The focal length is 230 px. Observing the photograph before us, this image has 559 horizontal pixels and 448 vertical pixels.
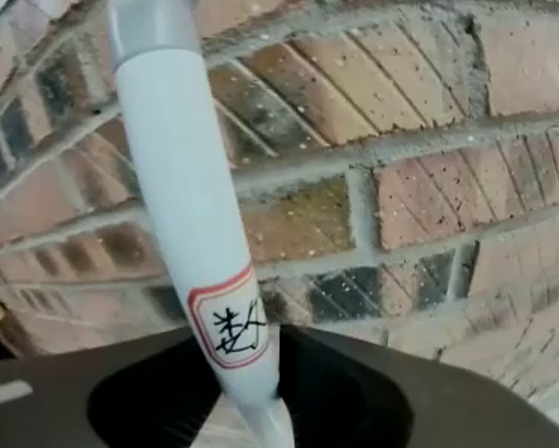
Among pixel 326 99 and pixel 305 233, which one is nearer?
pixel 326 99

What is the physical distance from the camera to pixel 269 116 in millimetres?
94

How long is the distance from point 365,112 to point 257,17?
6.1cm

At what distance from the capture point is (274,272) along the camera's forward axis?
0.14 metres

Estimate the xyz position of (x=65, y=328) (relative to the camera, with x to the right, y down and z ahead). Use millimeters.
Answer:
(-305, 158, 232)

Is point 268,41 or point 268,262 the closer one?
point 268,41

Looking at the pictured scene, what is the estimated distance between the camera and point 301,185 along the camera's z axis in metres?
0.11

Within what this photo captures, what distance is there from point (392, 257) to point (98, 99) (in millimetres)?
187

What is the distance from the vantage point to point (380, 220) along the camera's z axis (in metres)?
0.12

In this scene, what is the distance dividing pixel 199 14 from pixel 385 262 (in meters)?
0.16

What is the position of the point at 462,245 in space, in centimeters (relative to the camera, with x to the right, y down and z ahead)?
(10.8, 1.3, 11.8)

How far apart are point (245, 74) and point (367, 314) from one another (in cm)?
16.0

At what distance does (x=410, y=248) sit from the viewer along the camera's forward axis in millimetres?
122

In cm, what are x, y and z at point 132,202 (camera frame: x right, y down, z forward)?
(-8.8, -1.3, 12.0)

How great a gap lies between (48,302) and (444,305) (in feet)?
1.39

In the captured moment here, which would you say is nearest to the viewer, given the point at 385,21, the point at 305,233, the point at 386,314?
the point at 385,21

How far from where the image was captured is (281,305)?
15.0cm

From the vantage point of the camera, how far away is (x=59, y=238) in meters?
0.14

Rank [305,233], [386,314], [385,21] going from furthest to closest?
[386,314], [305,233], [385,21]

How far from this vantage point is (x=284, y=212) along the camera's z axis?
0.12 m

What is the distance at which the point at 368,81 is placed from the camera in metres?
0.08
